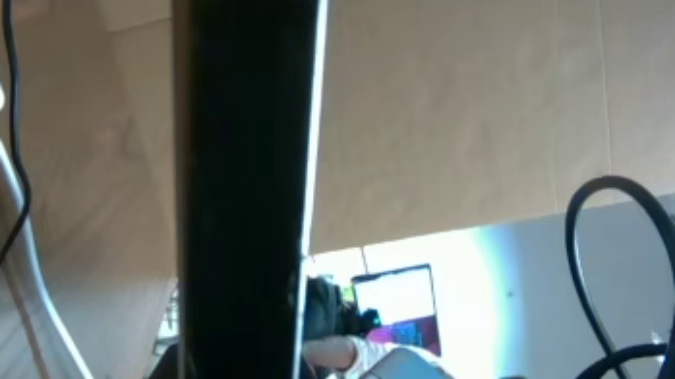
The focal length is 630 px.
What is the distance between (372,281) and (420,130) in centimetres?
215.9

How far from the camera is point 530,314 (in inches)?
148.32

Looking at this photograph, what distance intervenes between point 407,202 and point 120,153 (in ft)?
1.409

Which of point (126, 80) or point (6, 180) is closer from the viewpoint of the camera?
point (6, 180)

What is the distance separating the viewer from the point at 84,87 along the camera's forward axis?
0.746 metres

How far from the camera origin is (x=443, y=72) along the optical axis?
905 millimetres

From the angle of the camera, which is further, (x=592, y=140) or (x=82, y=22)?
(x=592, y=140)

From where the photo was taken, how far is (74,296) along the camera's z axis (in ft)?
2.055

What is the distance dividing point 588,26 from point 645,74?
4.14 inches

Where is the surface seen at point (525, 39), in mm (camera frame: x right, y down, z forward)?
(249, -205, 892)

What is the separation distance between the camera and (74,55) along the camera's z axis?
0.734m

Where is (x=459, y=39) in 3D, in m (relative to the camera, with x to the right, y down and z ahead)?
(0.163, -0.207, 0.889)

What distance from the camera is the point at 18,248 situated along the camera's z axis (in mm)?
531

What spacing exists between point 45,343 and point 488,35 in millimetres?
677

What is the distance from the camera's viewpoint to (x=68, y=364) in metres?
0.587

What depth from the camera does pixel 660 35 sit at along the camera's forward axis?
2.939 ft

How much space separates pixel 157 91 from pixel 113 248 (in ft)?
0.903

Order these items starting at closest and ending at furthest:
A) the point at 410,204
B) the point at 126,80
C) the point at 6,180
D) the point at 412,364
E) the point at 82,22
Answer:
the point at 412,364 < the point at 6,180 < the point at 82,22 < the point at 126,80 < the point at 410,204

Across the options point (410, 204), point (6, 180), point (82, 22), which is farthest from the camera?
point (410, 204)

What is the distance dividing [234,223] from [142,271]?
0.836 metres

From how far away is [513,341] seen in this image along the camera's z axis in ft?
12.547

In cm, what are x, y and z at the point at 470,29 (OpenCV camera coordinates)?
(17.7, -21.8, 88.4)

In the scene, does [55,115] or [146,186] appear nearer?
[55,115]
